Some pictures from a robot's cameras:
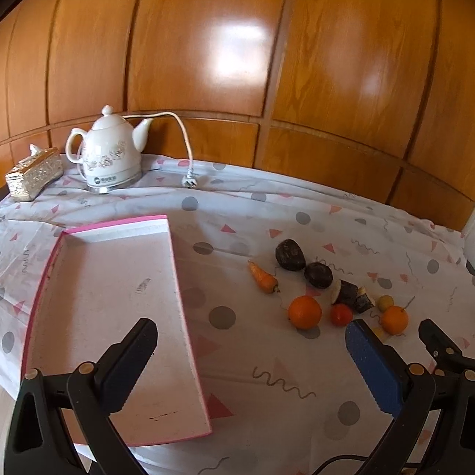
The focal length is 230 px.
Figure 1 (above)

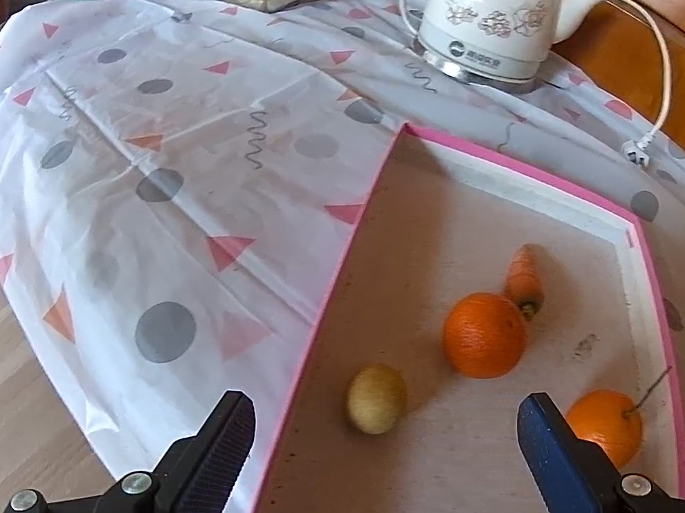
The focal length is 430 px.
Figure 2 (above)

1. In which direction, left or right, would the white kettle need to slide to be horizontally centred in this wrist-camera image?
left
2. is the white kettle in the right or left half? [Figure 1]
left
